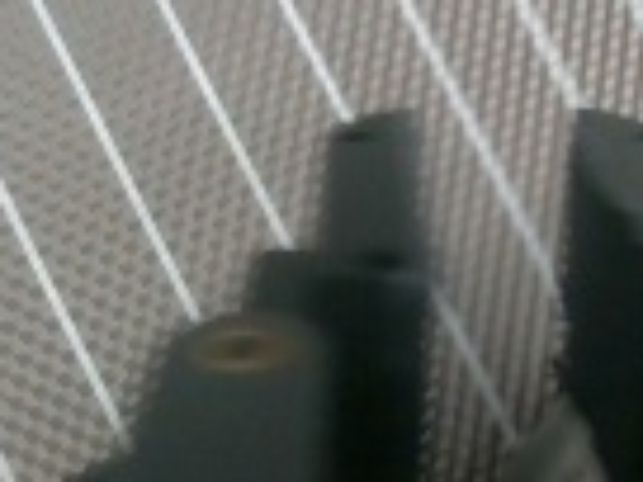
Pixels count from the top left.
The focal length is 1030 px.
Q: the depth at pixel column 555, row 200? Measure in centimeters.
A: roughly 11.8 cm
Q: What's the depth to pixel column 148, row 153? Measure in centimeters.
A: roughly 11.8 cm
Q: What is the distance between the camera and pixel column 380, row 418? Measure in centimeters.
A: roughly 8.2 cm
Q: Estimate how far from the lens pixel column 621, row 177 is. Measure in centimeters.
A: roughly 9.2 cm
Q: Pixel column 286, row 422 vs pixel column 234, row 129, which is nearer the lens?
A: pixel column 286, row 422
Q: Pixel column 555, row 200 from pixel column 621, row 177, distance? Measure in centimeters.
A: roughly 2.6 cm
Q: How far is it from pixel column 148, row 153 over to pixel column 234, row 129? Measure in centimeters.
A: roughly 1.0 cm
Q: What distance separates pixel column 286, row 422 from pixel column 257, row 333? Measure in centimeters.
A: roughly 1.2 cm
